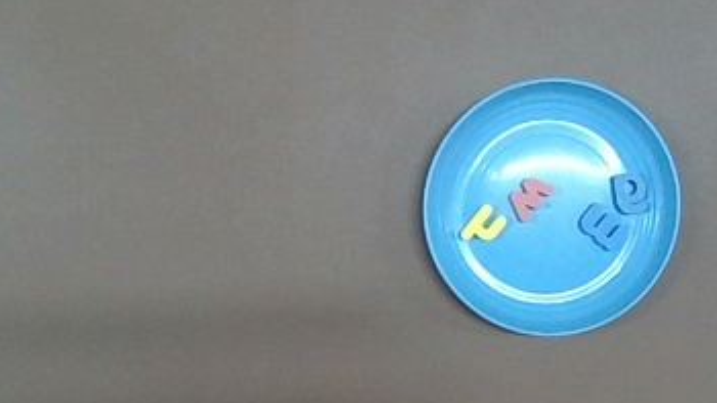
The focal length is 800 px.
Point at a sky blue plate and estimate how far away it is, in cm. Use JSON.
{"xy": [554, 178], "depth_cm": 62.3}
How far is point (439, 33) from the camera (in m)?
0.616
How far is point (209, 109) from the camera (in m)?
0.623
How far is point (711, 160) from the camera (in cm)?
62.6
